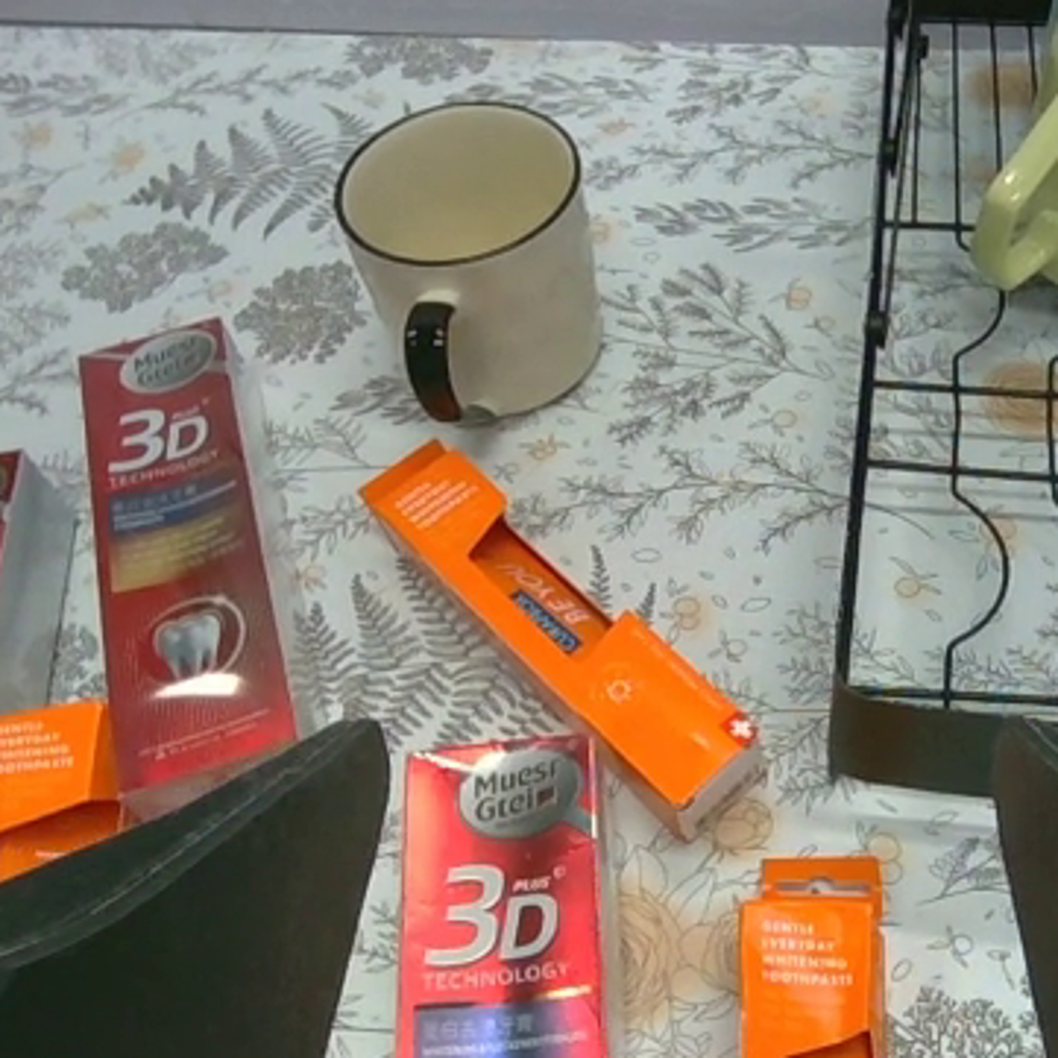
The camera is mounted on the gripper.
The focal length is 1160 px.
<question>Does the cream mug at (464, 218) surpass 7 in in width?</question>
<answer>No</answer>
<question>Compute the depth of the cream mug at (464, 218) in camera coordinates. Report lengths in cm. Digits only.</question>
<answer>44.2</answer>
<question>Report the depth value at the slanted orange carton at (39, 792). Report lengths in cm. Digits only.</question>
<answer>34.5</answer>
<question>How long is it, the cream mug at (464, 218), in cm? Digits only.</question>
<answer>11.7</answer>
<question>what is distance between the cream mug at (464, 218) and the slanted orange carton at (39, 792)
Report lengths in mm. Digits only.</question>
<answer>252</answer>
